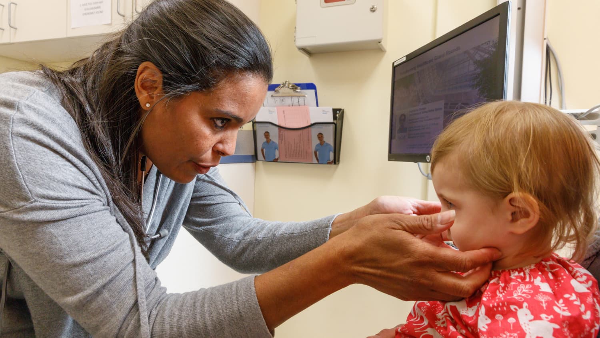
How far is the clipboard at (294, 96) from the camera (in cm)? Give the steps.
Endpoints: (266, 94), (317, 94)
True span ≈ 22.4 cm
Span in pixels = 317 - 266 = 51 px
Focal length ≈ 370 px
Distance = focal length × true span / span in pixels = 370 × 22.4 / 51 = 162.5 cm
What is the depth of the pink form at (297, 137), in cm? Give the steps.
Endpoints: (294, 106), (296, 162)
True span ≈ 25.1 cm
Span in pixels = √((296 - 294)² + (162 - 106)²) = 56 px
Distance = focal length × true span / span in pixels = 370 × 25.1 / 56 = 165.8 cm
